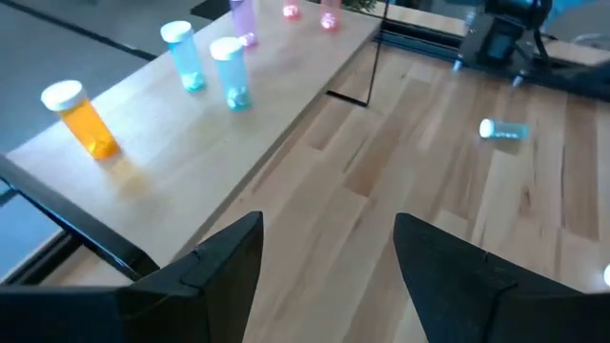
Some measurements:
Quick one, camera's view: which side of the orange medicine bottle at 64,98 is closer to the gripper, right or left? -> right
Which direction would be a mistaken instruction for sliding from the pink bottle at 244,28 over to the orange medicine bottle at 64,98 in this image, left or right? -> right
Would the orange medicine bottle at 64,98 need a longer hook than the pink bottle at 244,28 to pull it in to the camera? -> no
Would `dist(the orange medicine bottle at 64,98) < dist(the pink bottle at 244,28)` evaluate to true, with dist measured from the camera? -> yes
